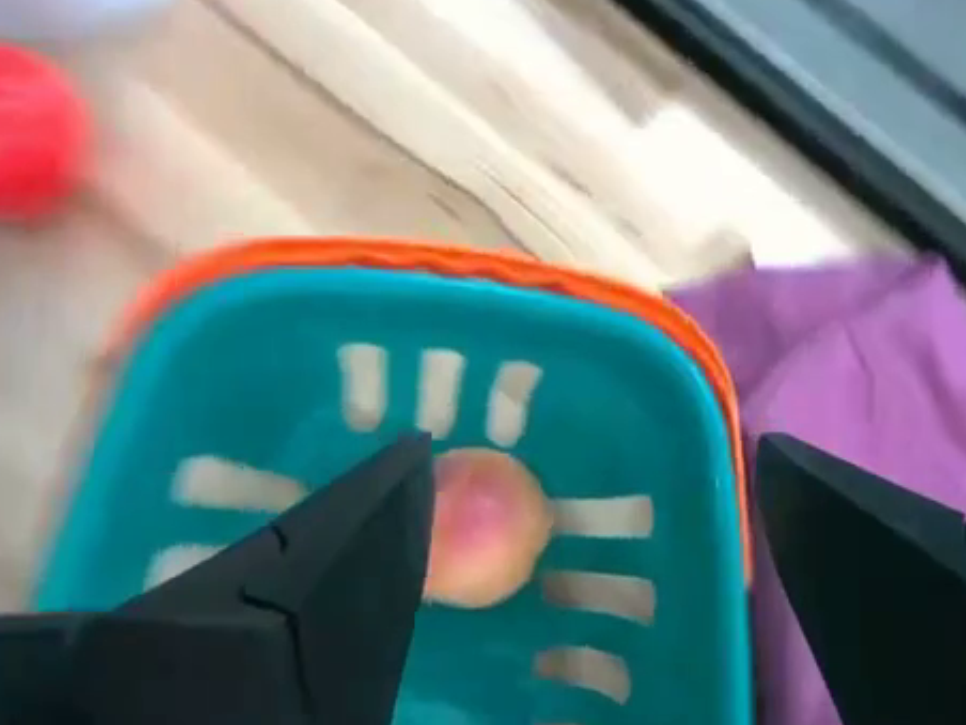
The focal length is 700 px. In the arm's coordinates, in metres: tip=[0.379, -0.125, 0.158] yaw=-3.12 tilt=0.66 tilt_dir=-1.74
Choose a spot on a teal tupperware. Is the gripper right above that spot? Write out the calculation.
Teal tupperware: at (240, 392)
Spot straight below the gripper: (522, 513)
Offset right in the image ~ -0.088 m
Offset up in the image ~ 0.035 m
Image right, in the arm's axes = (cos(yaw), sin(yaw)) = (cos(-3.12), sin(-3.12)) = (-1.000, -0.022)
Image up, in the arm's axes = (-sin(yaw), cos(yaw)) = (0.022, -1.000)
Move = offset right * image right + offset up * image up = -0.088 * (-1.000, -0.022) + 0.035 * (0.022, -1.000) = (0.089, -0.033) m
Goal = tip + move = (0.379, -0.125) + (0.089, -0.033) = (0.468, -0.158) m
Length of the move = sqrt(0.089**2 + (-0.033)**2) = 0.095 m
Lined up (within 0.02 m)? 0.095 >= 0.02, so no
